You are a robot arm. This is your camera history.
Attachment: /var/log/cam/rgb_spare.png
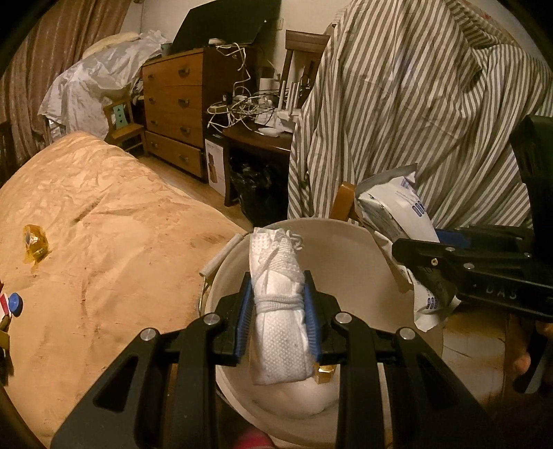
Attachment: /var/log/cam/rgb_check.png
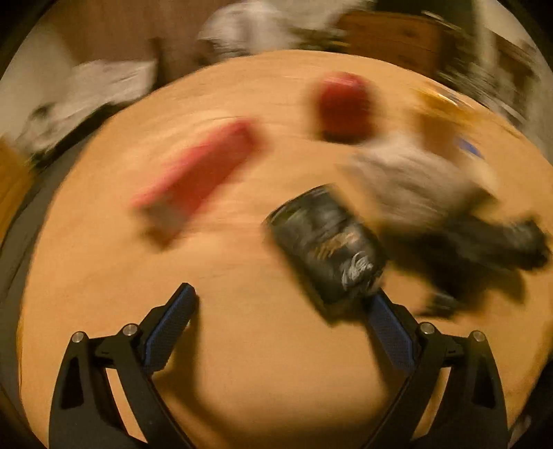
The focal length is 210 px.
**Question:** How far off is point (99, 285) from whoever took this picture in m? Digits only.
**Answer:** 0.130

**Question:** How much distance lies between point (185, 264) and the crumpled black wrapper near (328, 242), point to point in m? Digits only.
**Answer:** 0.095

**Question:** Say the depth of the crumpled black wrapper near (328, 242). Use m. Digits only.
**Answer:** 0.093

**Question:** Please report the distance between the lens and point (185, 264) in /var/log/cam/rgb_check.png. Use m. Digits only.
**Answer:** 0.131

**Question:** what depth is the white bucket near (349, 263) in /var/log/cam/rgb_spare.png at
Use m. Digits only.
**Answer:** 0.289

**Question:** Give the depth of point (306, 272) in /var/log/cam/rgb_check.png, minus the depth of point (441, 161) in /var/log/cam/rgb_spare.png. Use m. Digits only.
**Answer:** -0.358

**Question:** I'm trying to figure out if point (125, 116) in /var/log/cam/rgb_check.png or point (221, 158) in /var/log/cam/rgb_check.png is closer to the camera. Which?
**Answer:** point (221, 158) in /var/log/cam/rgb_check.png

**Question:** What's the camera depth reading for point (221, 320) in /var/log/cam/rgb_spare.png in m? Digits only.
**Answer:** 0.075

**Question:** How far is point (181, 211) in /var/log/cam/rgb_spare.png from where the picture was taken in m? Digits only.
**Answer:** 0.286

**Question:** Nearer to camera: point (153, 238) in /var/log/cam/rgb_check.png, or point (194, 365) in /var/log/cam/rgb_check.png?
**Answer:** point (194, 365) in /var/log/cam/rgb_check.png

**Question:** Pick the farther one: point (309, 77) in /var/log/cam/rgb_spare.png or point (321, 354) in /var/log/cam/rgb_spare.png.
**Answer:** point (309, 77) in /var/log/cam/rgb_spare.png

